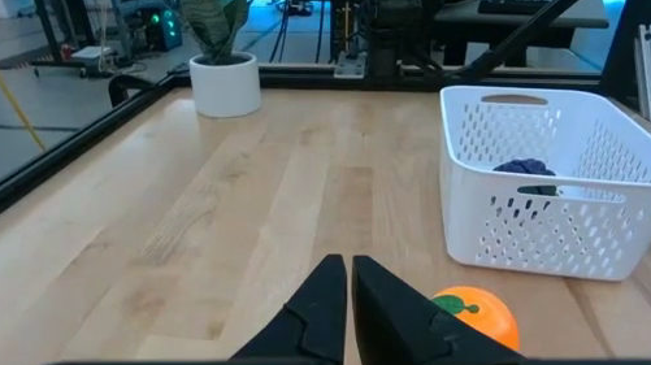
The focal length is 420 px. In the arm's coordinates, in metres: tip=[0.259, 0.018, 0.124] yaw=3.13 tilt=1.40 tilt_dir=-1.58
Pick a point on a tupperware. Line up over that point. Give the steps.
Tupperware: pixel (563, 181)
Spot straight below the gripper: below the picture
Gap right in the picture ≈ 0.144 m
Gap up in the picture ≈ 0.147 m
Picture right, in the arm's axes = (cos(yaw), sin(yaw)) = (cos(3.13), sin(3.13)) = (-1.000, 0.012)
Picture up, in the arm's axes = (-sin(yaw), cos(yaw)) = (-0.012, -1.000)
Move = gap right · picture right + gap up · picture up = 0.144 · (-1.000, 0.012) + 0.147 · (-0.012, -1.000) = (-0.146, -0.145) m
Goal = tip + move = (0.259, 0.018) + (-0.146, -0.145) = (0.113, -0.127) m
Distance to move = √((-0.146)² + (-0.145)²) = 0.206 m
Lined up already (within 0.02 m)? 0.206 ≥ 0.02, so no
